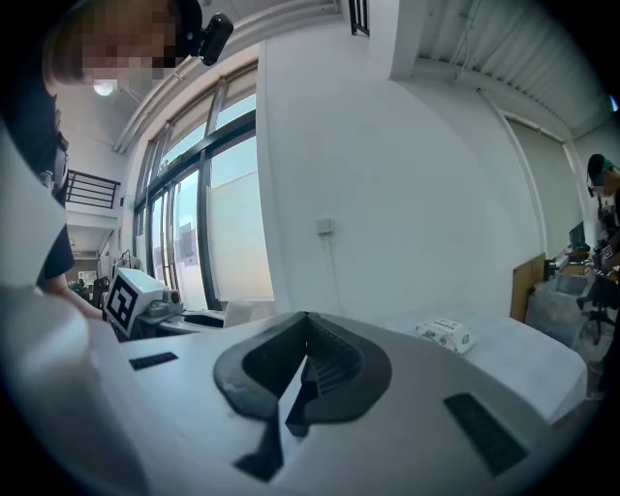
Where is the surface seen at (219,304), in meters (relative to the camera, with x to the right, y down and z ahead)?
(-0.988, 0.655, 1.392)

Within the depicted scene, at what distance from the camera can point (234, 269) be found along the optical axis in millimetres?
1338

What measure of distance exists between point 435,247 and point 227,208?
1.77 m

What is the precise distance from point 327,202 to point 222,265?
1.24m

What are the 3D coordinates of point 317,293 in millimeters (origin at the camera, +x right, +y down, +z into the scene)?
(42, 275, 811)

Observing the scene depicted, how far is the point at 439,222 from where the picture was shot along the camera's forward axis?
67.1 cm

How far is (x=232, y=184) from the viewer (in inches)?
55.45

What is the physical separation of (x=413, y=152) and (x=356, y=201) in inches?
19.82

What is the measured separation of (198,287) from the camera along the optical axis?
1.45 metres

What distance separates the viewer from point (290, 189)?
2.882ft

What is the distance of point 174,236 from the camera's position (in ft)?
5.24

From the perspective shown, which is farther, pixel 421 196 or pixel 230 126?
pixel 230 126

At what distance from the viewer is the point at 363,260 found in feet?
2.51

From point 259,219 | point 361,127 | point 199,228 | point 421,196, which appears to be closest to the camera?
point 421,196

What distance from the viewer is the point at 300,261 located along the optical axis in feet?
2.77

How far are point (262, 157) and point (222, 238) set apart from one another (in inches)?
36.31

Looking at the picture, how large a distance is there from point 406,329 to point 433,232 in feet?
1.83

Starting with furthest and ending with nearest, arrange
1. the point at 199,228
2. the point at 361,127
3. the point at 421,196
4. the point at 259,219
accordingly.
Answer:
1. the point at 199,228
2. the point at 259,219
3. the point at 361,127
4. the point at 421,196

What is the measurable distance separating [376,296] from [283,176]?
91.6cm

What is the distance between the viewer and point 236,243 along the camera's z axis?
1340mm

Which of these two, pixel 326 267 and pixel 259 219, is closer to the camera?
pixel 326 267

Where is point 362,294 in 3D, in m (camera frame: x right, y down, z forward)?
(0.289, 0.269, 0.754)

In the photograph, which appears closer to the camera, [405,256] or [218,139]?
[405,256]
